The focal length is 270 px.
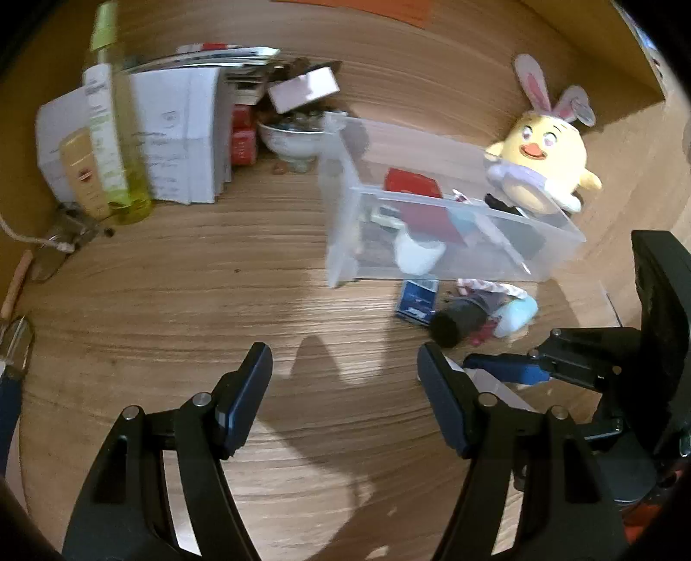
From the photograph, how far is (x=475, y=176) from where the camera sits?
303 mm

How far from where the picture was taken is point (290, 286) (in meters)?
0.183

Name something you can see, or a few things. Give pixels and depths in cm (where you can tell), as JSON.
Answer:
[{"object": "yellow plush chick", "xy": [544, 160], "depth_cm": 28.0}, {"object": "yellow spray bottle", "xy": [112, 130]}, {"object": "clear plastic bin", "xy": [454, 225]}, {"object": "bowl", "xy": [294, 138], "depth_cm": 24.8}]

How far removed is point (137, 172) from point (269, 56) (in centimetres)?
15.9

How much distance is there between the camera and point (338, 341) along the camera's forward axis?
6.42 inches

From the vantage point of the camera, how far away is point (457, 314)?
160 millimetres

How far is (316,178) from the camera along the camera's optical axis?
0.920ft

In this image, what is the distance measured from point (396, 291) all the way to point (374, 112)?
282 mm

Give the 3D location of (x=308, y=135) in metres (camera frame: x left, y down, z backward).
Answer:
(0.039, -0.150, -0.245)

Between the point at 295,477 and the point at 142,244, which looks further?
the point at 142,244

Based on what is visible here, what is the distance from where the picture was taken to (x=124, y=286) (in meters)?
0.151

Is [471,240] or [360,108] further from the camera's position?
[360,108]

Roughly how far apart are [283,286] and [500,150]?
0.436 m

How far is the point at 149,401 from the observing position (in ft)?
0.361

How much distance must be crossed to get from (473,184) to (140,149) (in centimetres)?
38.9

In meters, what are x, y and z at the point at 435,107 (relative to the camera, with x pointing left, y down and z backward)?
(-0.139, -0.265, -0.331)

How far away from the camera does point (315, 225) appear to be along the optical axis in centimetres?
23.0

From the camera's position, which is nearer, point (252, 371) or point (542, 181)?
point (252, 371)
